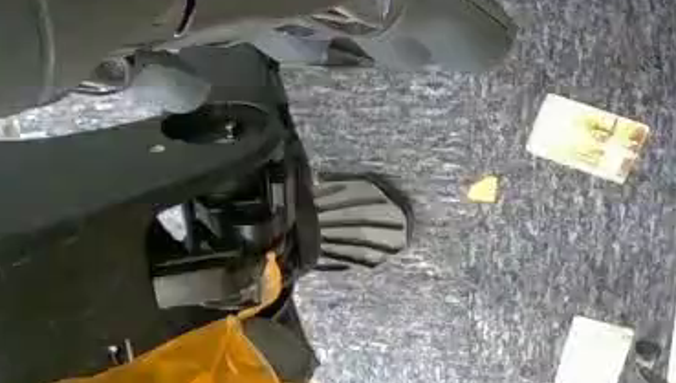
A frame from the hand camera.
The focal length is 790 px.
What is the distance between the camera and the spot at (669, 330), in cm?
67.5 centimeters

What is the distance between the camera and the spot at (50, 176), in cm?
26.6 centimeters

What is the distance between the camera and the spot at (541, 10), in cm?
59.6 centimeters

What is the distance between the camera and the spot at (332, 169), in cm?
69.8 centimeters

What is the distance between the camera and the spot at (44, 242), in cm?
23.5 centimeters

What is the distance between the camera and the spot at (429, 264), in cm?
71.3 centimeters

